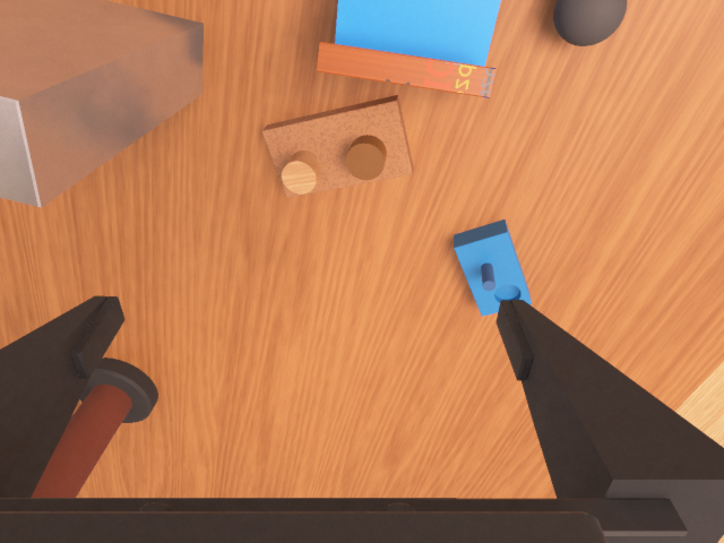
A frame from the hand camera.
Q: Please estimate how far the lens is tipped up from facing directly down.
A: Roughly 36°
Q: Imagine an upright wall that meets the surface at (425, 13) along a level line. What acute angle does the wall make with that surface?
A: Roughly 90°
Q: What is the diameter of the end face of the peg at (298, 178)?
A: Roughly 25 mm
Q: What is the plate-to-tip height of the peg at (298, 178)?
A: Roughly 21 mm
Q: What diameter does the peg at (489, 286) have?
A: Roughly 9 mm
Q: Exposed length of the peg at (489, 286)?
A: Roughly 25 mm
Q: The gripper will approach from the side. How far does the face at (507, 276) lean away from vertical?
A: Roughly 90°
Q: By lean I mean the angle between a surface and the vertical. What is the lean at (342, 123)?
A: Roughly 90°
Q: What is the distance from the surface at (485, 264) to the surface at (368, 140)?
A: Roughly 135 mm
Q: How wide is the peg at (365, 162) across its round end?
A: Roughly 27 mm
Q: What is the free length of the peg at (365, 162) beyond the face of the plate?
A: Roughly 17 mm
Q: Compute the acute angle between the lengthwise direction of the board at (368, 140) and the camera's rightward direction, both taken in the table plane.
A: Roughly 15°
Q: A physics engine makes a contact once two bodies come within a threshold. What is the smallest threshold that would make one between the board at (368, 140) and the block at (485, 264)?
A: Roughly 68 mm
